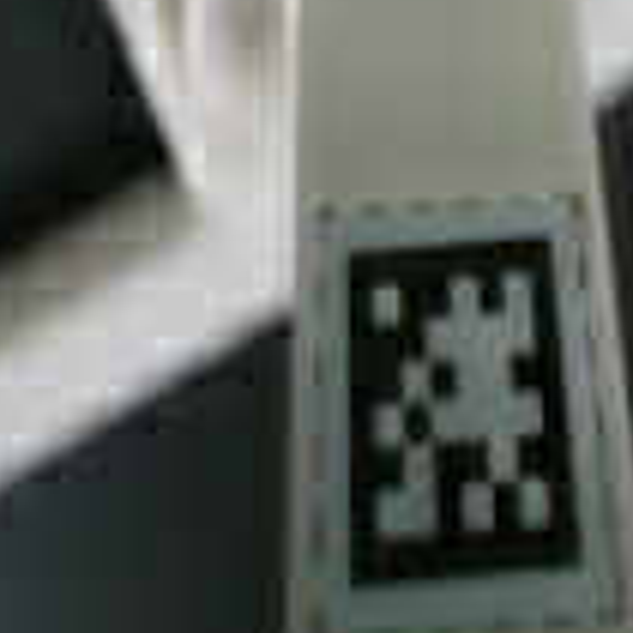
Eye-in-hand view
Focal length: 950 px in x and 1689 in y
### Given pixel (x=256, y=39) and pixel (x=183, y=551), return the one closer to the camera.
pixel (x=256, y=39)

### Can you estimate how far pixel (x=274, y=461) is from pixel (x=171, y=93)? Round it.
4 in

### Who's closer to the camera, pixel (x=274, y=461) or pixel (x=159, y=316)?
pixel (x=159, y=316)

### Tell me how far into the scene pixel (x=195, y=575) sits, measured from the camera. Round it.
13 in

### Depth of pixel (x=214, y=629) from the viewer? Round it.
14 in

